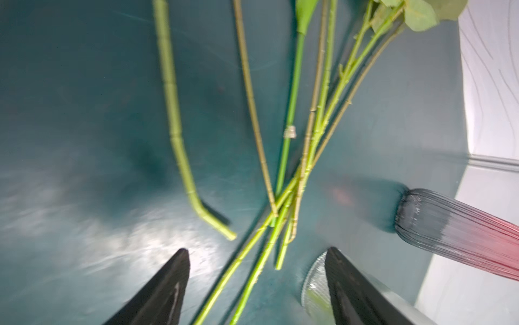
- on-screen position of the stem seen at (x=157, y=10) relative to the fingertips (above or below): above
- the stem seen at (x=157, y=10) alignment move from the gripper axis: left: 5.6 centimeters, up: 11.1 centimeters
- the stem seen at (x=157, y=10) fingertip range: 13.9 centimeters
